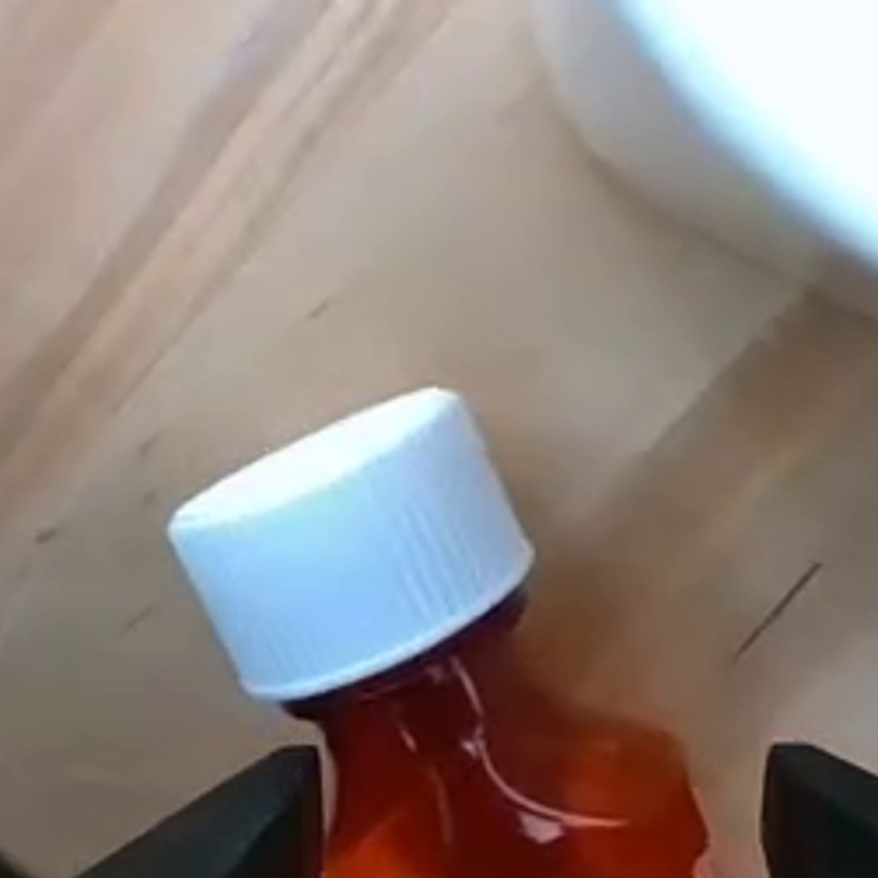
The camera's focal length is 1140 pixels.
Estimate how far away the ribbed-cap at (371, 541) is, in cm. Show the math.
True size ≈ 2.9 cm
Edges: (209, 618), (497, 483)
Size in the image = √((497 - 209)² + (618 - 483)²) = 318 px
Distance = focal length × true size / size in the image = 1140 × 2.9 / 318 = 10.4 cm
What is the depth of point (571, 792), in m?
0.11
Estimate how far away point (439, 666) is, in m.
0.10
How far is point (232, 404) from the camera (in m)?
0.12
